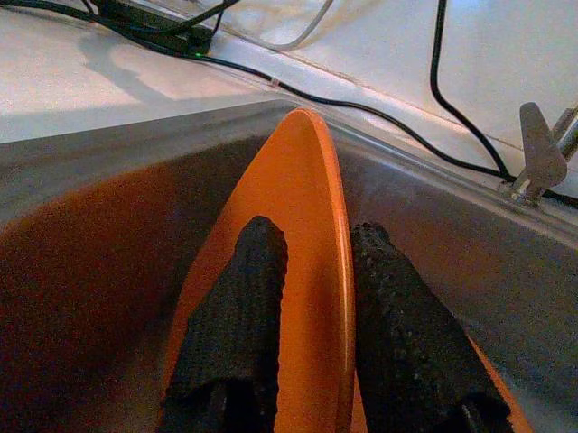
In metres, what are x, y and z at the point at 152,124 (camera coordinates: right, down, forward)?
(-0.088, -0.056, 0.231)

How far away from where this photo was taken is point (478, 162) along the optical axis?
1.260ft

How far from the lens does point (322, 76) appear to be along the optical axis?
1.399 ft

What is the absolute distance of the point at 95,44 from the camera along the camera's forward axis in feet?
1.174

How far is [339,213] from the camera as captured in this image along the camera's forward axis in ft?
0.300

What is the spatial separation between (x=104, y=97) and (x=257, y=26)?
25.4 cm

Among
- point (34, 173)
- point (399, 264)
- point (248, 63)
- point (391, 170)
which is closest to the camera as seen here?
point (399, 264)

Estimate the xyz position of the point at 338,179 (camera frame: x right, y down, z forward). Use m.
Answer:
(0.014, -0.009, 0.100)

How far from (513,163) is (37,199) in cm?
41.4

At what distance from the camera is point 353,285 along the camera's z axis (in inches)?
3.16

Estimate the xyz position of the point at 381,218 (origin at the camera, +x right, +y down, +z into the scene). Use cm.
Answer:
(9.1, 0.7, 35.5)

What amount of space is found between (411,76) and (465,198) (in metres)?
0.159

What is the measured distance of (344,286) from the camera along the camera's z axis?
0.261ft

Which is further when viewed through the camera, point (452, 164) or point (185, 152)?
point (452, 164)

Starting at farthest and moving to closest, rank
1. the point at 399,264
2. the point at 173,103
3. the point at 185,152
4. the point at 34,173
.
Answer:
the point at 173,103, the point at 185,152, the point at 34,173, the point at 399,264

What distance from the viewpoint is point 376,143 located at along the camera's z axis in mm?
356

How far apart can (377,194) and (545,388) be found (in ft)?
0.805

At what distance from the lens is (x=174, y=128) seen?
24.1 cm

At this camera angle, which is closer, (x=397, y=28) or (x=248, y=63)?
(x=397, y=28)

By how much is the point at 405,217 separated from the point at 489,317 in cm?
12.8

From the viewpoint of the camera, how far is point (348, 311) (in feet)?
0.253

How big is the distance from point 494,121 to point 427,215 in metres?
0.142

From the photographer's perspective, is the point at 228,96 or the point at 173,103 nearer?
the point at 173,103
